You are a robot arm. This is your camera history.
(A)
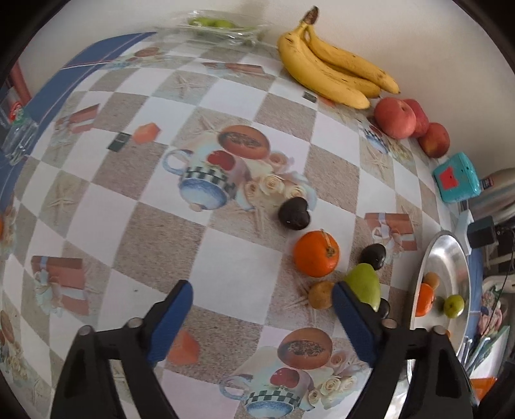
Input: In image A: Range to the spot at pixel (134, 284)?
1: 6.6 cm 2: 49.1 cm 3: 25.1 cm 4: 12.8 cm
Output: 4
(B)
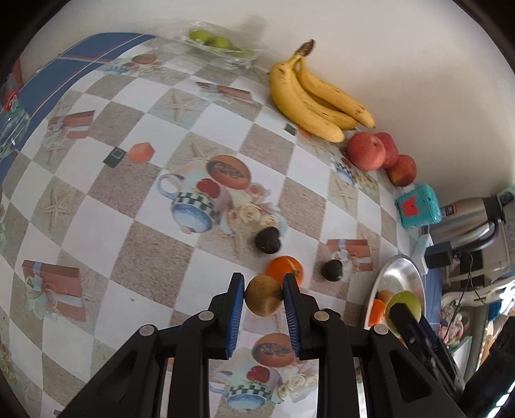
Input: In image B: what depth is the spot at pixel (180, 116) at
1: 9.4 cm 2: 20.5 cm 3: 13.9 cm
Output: 2
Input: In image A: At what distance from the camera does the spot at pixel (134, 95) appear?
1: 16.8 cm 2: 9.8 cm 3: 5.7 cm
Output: 1
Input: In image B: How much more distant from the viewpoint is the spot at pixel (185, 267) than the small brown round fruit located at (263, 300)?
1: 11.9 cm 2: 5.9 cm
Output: 2
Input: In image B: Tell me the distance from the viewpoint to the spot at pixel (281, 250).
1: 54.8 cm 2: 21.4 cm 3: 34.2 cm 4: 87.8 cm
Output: 2
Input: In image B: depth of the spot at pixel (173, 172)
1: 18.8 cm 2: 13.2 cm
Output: 1
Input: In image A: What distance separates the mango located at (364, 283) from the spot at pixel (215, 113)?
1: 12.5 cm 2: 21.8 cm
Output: 2
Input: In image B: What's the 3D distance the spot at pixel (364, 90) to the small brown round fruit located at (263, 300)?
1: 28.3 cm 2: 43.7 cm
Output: 2
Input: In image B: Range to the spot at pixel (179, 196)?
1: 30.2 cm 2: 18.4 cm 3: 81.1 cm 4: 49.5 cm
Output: 2
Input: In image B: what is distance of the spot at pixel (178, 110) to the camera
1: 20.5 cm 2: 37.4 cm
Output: 1
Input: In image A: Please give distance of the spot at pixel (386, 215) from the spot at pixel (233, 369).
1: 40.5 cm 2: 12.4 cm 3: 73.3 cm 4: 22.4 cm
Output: 4
